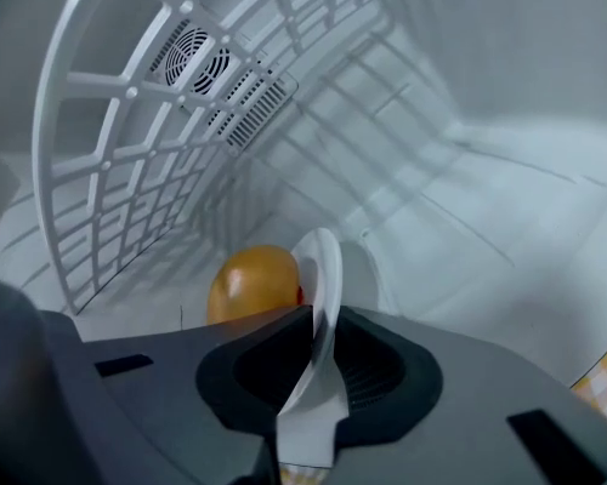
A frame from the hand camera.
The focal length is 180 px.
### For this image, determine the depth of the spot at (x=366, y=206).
20.1 cm

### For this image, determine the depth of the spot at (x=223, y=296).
12.4 cm

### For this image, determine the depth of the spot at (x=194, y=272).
21.3 cm

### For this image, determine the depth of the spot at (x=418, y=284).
10.7 cm

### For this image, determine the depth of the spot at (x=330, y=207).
21.1 cm

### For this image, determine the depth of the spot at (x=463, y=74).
9.3 cm

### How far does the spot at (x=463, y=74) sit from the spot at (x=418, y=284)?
20.2 cm

